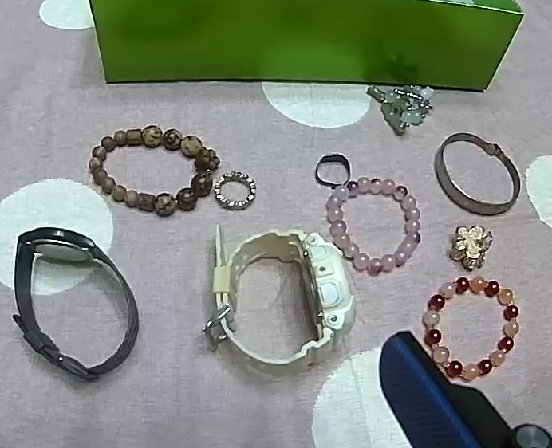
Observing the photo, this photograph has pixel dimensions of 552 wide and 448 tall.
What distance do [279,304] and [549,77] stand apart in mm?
316

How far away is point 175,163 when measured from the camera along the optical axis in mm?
270

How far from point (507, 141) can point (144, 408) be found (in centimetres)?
28.5

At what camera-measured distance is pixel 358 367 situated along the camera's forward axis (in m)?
0.227

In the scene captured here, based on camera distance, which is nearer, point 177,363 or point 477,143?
point 177,363

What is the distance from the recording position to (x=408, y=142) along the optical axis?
302 mm

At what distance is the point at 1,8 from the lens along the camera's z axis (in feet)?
1.072

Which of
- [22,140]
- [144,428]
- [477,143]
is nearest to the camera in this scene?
[144,428]

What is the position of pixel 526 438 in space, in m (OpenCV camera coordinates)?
(0.048, 0.039, 0.075)

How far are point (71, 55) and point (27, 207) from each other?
126 millimetres

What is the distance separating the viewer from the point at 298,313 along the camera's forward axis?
0.774ft

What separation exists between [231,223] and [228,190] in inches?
0.81

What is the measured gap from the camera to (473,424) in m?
0.082

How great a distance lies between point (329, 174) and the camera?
0.281 m

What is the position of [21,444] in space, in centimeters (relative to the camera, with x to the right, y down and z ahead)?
(-10.9, 10.2, 18.3)

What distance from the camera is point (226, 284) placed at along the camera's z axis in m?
0.217

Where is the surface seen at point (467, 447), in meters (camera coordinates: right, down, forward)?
(0.036, 0.040, 0.077)

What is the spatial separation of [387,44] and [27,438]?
297 mm

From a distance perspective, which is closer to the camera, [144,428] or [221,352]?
[144,428]

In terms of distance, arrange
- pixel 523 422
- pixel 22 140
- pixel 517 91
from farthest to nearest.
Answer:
1. pixel 517 91
2. pixel 22 140
3. pixel 523 422

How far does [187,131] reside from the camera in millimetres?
283

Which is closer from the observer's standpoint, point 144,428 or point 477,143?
point 144,428

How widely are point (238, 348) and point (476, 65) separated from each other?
0.819 feet
